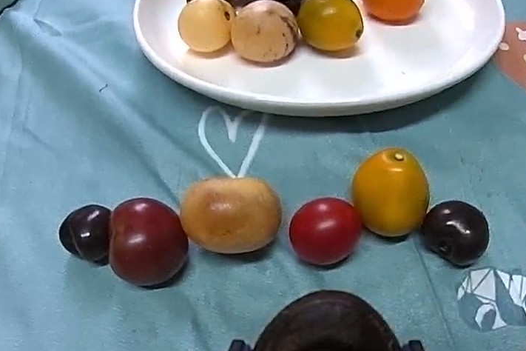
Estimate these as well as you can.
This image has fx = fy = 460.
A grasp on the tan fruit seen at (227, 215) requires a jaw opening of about 0.044 meters.
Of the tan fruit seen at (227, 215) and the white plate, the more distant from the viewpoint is the white plate.
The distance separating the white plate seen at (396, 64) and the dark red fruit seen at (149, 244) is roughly 0.185 meters.
